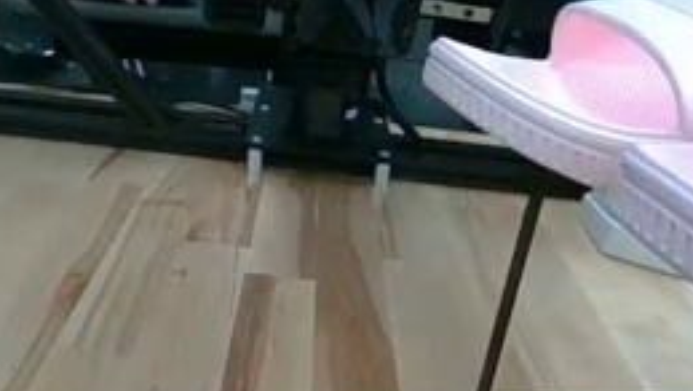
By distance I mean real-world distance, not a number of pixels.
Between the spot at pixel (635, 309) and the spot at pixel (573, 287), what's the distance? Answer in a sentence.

The 3D distance between the spot at pixel (635, 309) and the spot at pixel (573, 287) comes to 4 centimeters.

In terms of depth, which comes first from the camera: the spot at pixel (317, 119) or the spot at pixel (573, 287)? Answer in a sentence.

For the spot at pixel (317, 119) versus the spot at pixel (573, 287), closer to the camera is the spot at pixel (573, 287).

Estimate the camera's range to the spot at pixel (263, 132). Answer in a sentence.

The depth of the spot at pixel (263, 132) is 74 centimeters.

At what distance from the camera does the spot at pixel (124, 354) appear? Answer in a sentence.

In camera coordinates, the spot at pixel (124, 354) has a depth of 43 centimeters.

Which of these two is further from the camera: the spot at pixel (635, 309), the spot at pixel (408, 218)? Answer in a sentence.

Of the pair the spot at pixel (635, 309) and the spot at pixel (408, 218), the one farther out is the spot at pixel (408, 218).

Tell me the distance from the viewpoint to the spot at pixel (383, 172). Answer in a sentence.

The spot at pixel (383, 172) lies at roughly 73 centimeters from the camera.

